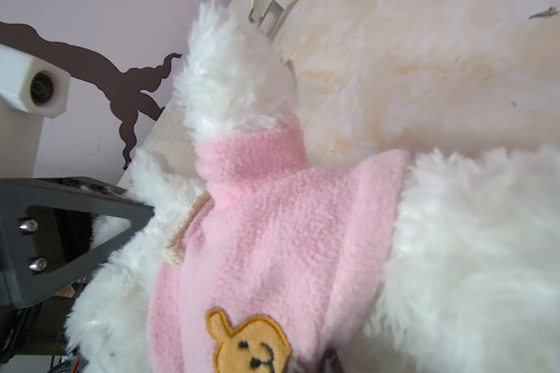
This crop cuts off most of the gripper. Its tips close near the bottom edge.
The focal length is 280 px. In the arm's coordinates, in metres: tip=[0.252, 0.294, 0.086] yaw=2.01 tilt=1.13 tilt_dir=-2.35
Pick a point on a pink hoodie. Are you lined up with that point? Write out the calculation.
Pink hoodie: pixel (284, 245)
Spot straight below the gripper: (307, 365)
Offset right in the image: about 0.000 m
Offset up in the image: about 0.036 m
Image right, in the arm's axes = (cos(yaw), sin(yaw)) = (cos(2.01), sin(2.01)) = (-0.425, 0.905)
Image up, in the arm's axes = (-sin(yaw), cos(yaw)) = (-0.905, -0.425)
Move = offset right * image right + offset up * image up = 0.000 * (-0.425, 0.905) + 0.036 * (-0.905, -0.425) = (-0.033, -0.015) m
New position = tip + move = (0.252, 0.294) + (-0.033, -0.015) = (0.219, 0.279) m
Length of the move = sqrt((-0.033)^2 + (-0.015)^2) = 0.036 m
Lined up (within 0.02 m)? 0.036 >= 0.02, so no
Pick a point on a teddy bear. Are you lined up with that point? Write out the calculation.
Teddy bear: pixel (506, 283)
Spot straight below the gripper: (307, 365)
Offset right in the image: about 0.062 m
Offset up in the image: about 0.013 m
Image right, in the arm's axes = (cos(yaw), sin(yaw)) = (cos(2.01), sin(2.01)) = (-0.425, 0.905)
Image up, in the arm's axes = (-sin(yaw), cos(yaw)) = (-0.905, -0.425)
Move = offset right * image right + offset up * image up = 0.062 * (-0.425, 0.905) + 0.013 * (-0.905, -0.425) = (-0.038, 0.051) m
New position = tip + move = (0.252, 0.294) + (-0.038, 0.051) = (0.214, 0.345) m
Length of the move = sqrt((-0.038)^2 + 0.051^2) = 0.064 m
Lined up (within 0.02 m)? 0.064 >= 0.02, so no
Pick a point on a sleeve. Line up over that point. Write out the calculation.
Sleeve: pixel (251, 159)
Spot straight below the gripper: (307, 365)
Offset right in the image: about -0.008 m
Offset up in the image: about 0.069 m
Image right, in the arm's axes = (cos(yaw), sin(yaw)) = (cos(2.01), sin(2.01)) = (-0.425, 0.905)
Image up, in the arm's axes = (-sin(yaw), cos(yaw)) = (-0.905, -0.425)
Move = offset right * image right + offset up * image up = -0.008 * (-0.425, 0.905) + 0.069 * (-0.905, -0.425) = (-0.059, -0.037) m
New position = tip + move = (0.252, 0.294) + (-0.059, -0.037) = (0.193, 0.257) m
Length of the move = sqrt((-0.059)^2 + (-0.037)^2) = 0.070 m
Lined up before moving (within 0.02 m)? 0.070 >= 0.02, so no
